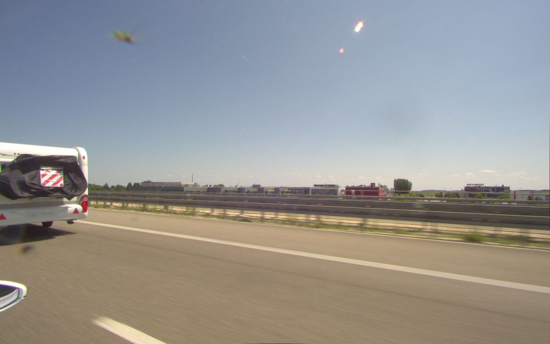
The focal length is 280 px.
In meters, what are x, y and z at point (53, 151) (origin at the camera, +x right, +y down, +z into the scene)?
(-5.20, -0.57, 6.60)

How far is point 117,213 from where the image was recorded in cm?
1388

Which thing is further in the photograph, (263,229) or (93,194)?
(263,229)

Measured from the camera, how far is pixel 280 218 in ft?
42.0

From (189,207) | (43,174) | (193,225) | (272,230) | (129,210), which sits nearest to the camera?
(43,174)

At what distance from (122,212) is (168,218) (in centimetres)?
407

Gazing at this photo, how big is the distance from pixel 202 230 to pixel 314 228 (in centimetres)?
405

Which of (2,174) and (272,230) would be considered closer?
(2,174)

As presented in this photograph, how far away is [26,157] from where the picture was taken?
6.47m

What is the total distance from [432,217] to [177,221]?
886cm

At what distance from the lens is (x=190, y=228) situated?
30.7 feet

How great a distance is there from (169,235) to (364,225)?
22.6ft

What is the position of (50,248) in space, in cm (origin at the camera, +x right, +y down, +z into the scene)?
(-516, 157, 646)

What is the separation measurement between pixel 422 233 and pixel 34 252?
10551 mm

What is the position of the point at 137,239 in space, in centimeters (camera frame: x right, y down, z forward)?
(-368, 159, 747)

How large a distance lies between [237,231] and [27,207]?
5.15 m

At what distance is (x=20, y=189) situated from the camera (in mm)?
6066

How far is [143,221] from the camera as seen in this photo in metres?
10.9

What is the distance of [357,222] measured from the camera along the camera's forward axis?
11516 mm

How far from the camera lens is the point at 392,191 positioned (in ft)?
68.8

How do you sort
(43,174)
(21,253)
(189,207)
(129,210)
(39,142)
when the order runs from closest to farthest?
(21,253), (43,174), (39,142), (189,207), (129,210)

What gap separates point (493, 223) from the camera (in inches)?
279

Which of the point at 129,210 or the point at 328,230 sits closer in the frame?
the point at 328,230
